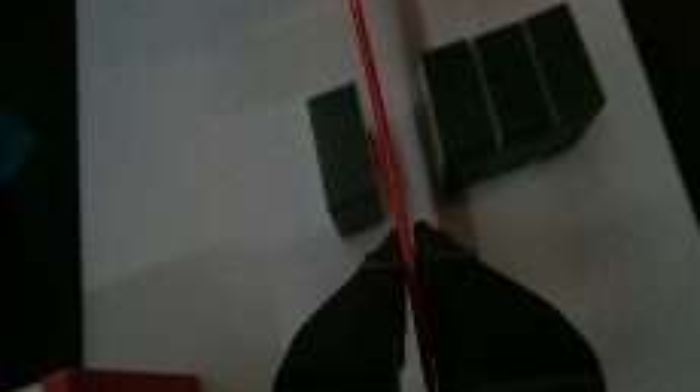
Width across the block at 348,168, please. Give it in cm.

1.8 cm.

